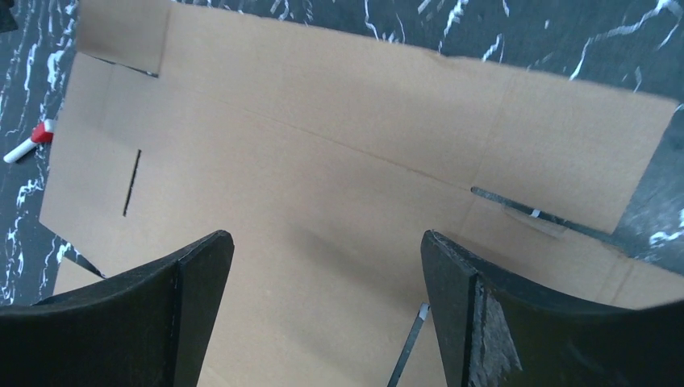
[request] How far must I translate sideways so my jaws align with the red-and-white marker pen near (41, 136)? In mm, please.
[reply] Left by 297 millimeters.
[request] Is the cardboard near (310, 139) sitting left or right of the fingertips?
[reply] Left.
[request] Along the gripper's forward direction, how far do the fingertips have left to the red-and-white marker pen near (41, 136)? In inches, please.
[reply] Approx. 7.7 inches.
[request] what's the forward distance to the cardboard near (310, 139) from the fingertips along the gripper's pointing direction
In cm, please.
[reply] Approx. 8.0 centimeters.
